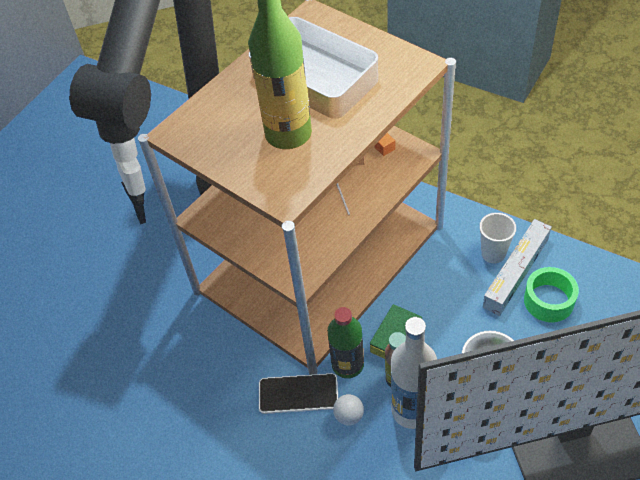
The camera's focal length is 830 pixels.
<question>Looking at the picture, what's the actual width of the ball near (348, 409)? Tell me briefly.</question>
<answer>A gripper closing on the ball near (348, 409) needs an opening of about 0.2 ft.</answer>
<question>is the roll of tape thinner than 0.43 ft across</question>
<answer>yes</answer>
<question>please estimate depth for the bottle near (408, 372)
Tell me briefly.</question>
<answer>From the lens, the bottle near (408, 372) is about 4.4 ft away.</answer>
